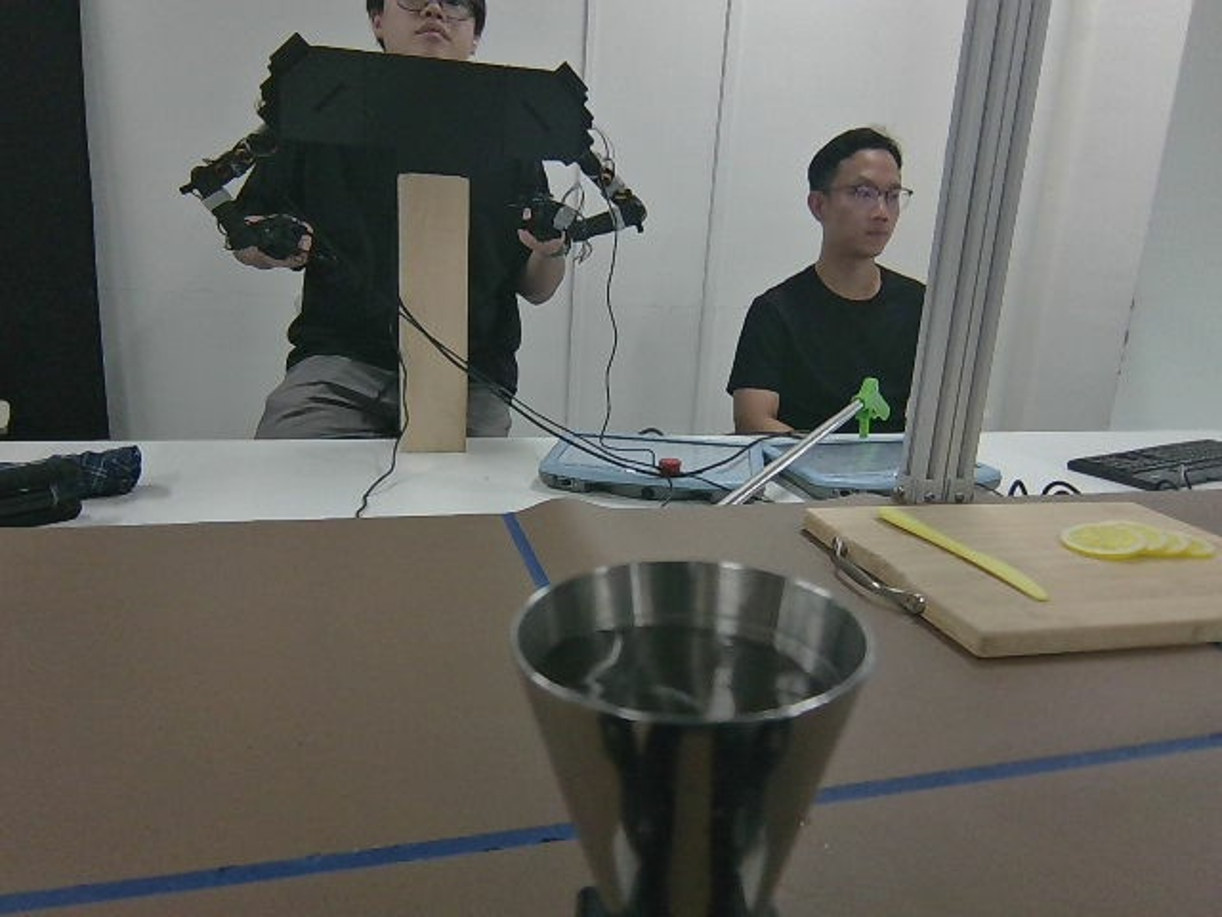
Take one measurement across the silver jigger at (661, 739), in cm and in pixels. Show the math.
Actual size ≈ 4.0 cm
Opposite edges: (545, 739), (835, 739)
Apparent size = 835 - 545 = 290 px
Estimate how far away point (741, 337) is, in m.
1.947
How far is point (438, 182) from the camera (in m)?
1.223
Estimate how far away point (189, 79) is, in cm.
218.4
